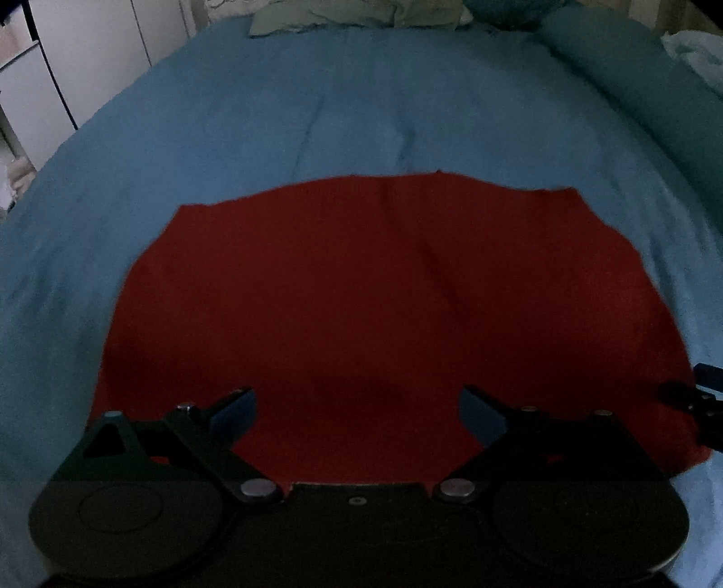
Relative to the camera, the surface at (533, 200) sits at a depth of 27.7cm.
Seen from the camera, the surface at (197, 168) lies at a depth of 33.1cm.
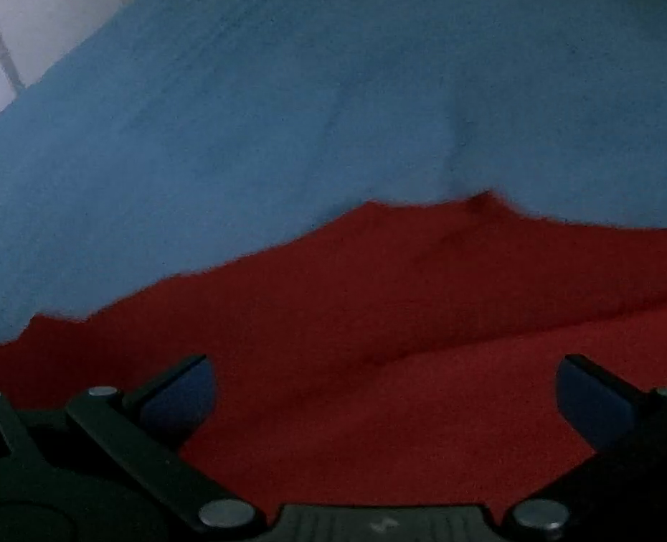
Relative to the camera, the surface at (276, 201) sits at a depth of 37.3cm.
Seen from the camera, the surface at (365, 29) lies at a depth of 59.3cm.
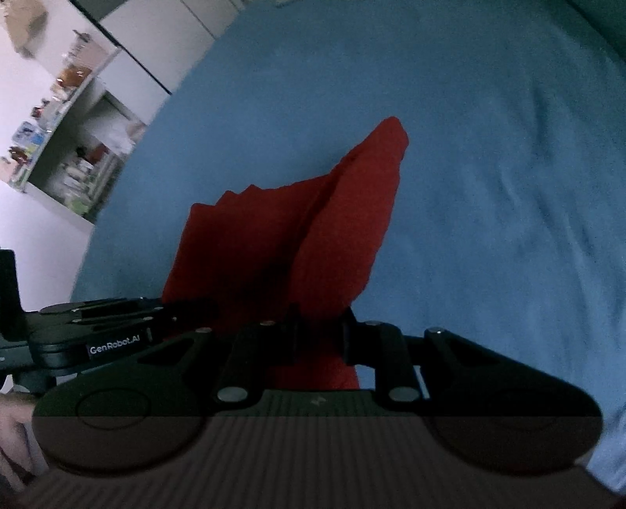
Relative to the camera, the surface at (484, 72) sits at a depth of 30.2cm.
Seen from the camera, the surface at (173, 148) lies at a depth of 59.7cm.
